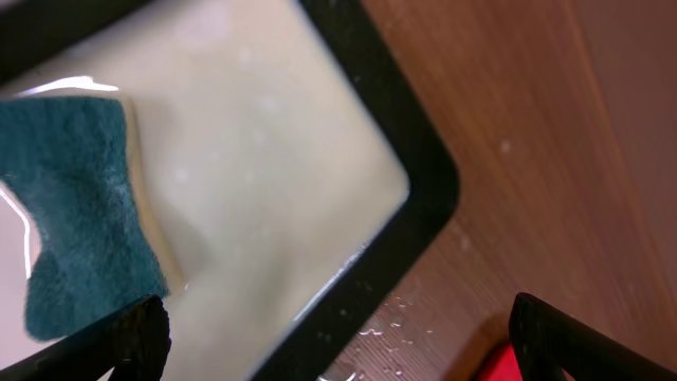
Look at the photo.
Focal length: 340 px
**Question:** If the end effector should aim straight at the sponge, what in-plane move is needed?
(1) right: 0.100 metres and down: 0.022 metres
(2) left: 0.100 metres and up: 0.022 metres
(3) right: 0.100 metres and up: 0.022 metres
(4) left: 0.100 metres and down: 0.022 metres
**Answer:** (2) left: 0.100 metres and up: 0.022 metres

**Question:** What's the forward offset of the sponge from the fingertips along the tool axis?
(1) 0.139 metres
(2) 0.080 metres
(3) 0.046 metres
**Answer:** (3) 0.046 metres

